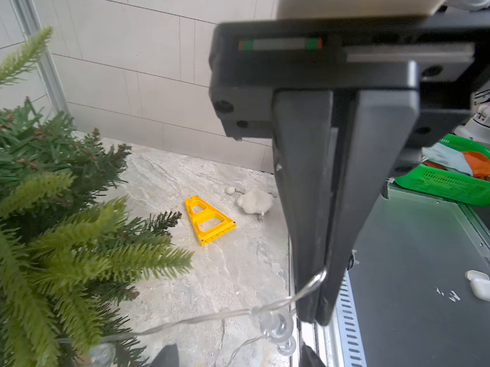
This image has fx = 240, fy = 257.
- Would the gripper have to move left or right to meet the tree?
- left
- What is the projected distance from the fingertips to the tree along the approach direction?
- 2.4 inches
